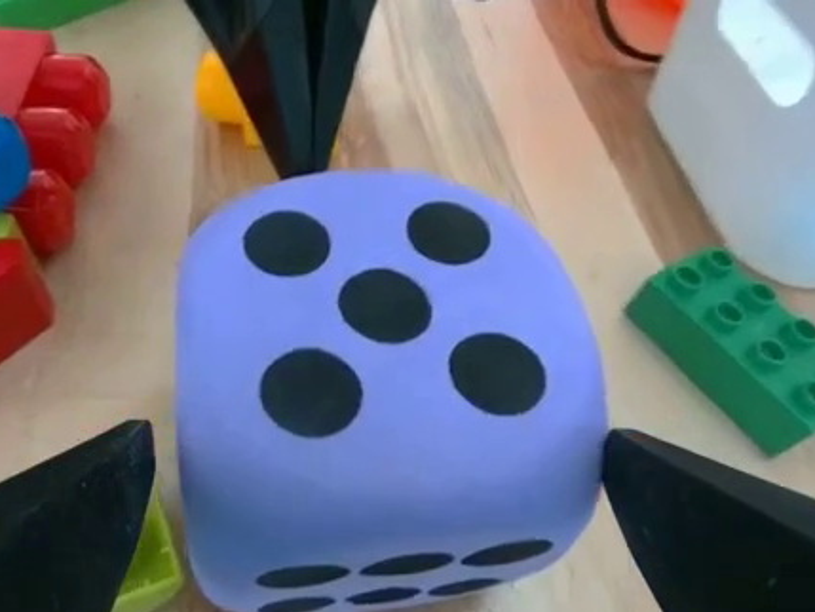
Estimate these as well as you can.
In a depth map from this camera where larger values mean farther, would the green brick located at (x=751, y=352) have a larger value than the purple die located at (x=392, y=407)?
Answer: yes
Suppose the picture is reflected across a vertical line. Would the green brick located at (x=751, y=352) then sit to the left or right of the purple die located at (x=392, y=407)?
Answer: left
If the robot exchanged the positions of the green brick located at (x=751, y=352) and the purple die located at (x=392, y=407), would the green brick located at (x=751, y=352) appear on the right or left of the purple die located at (x=392, y=407)?
Answer: left
